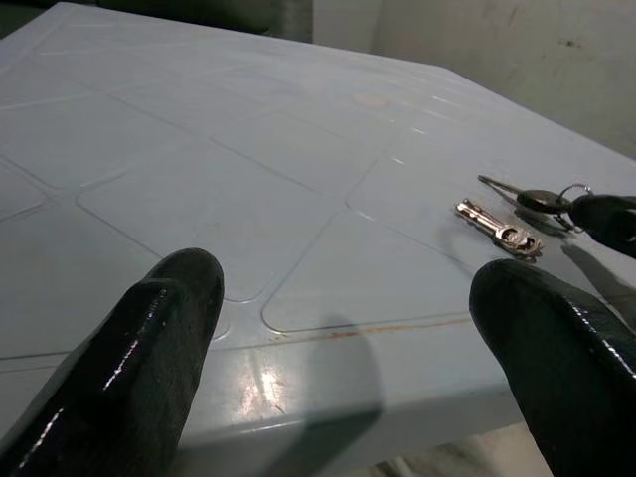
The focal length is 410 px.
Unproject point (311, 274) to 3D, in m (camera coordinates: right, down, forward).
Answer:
(-0.005, 0.017, 0.178)

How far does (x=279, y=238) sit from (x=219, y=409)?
3.77 inches

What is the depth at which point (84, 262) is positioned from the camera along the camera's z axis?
6.03 inches

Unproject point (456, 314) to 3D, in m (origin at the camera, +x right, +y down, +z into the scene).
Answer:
(0.059, 0.034, 0.177)

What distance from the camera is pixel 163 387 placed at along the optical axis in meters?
0.068

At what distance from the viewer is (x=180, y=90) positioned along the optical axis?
366 millimetres

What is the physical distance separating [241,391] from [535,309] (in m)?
0.086

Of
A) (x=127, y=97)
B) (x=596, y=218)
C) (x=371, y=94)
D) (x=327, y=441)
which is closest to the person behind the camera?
(x=327, y=441)

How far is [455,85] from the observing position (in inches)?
28.87

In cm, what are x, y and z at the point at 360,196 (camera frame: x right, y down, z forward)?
(2.4, -2.6, 25.8)

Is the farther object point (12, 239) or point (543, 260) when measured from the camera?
point (543, 260)

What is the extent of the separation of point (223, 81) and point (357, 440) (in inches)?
15.39

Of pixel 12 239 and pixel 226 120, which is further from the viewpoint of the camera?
pixel 226 120

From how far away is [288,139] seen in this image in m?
0.318

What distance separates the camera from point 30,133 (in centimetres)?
23.3

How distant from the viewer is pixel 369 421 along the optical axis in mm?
130

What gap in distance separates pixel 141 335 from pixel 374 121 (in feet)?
1.280

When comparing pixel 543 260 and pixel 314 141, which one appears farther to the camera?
pixel 314 141

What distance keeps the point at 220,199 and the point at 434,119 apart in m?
0.346

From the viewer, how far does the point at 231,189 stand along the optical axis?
229 millimetres

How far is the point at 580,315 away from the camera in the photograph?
0.069 metres

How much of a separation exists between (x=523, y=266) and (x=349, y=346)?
74 millimetres

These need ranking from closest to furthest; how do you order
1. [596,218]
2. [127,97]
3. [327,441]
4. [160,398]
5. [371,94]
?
[160,398] → [327,441] → [596,218] → [127,97] → [371,94]
